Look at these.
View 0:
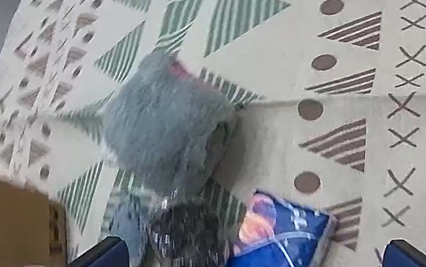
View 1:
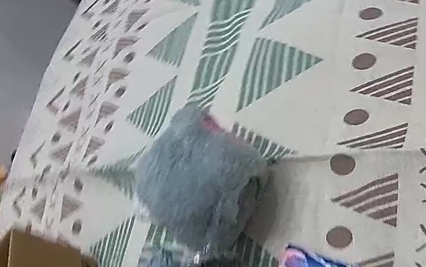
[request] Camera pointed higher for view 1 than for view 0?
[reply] yes
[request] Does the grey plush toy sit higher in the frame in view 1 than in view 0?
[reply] no
